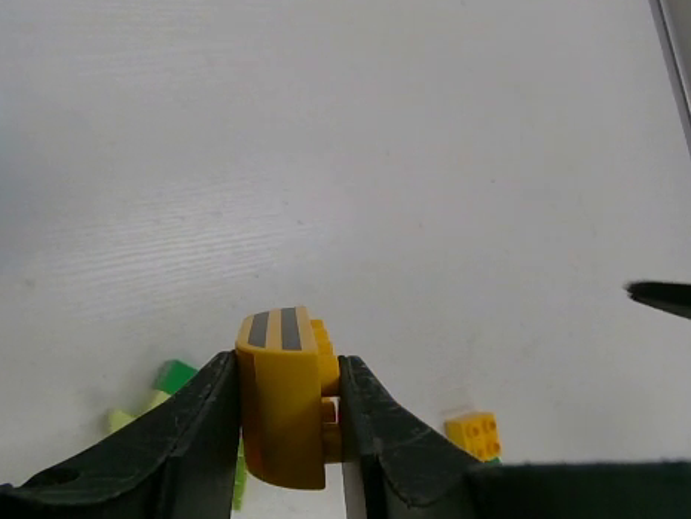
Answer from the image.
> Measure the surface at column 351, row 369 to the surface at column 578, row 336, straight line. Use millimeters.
Roughly 431 mm.
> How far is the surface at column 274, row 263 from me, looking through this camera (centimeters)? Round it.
39 cm, roughly.
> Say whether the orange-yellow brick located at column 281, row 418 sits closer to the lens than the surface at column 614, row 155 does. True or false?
true
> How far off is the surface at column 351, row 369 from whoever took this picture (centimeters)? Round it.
Maybe 13 cm.
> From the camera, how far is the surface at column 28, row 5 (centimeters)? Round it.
34 cm from the camera.
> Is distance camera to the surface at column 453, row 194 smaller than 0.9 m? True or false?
true
